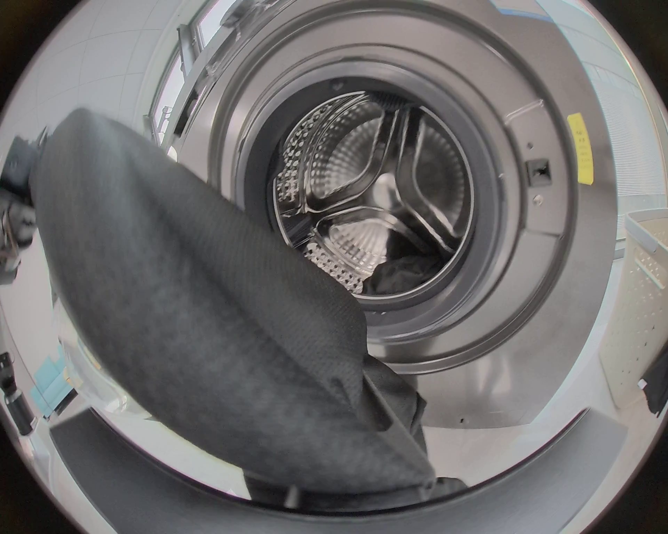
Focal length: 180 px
Between pixel (468,128) and pixel (444,372), the greater distance from the camera belongs to pixel (444,372).
The estimated depth of pixel (431,223) from the camera is 39.7 centimeters.
Looking through the camera, pixel (403,178) is about 37.2 centimeters away.
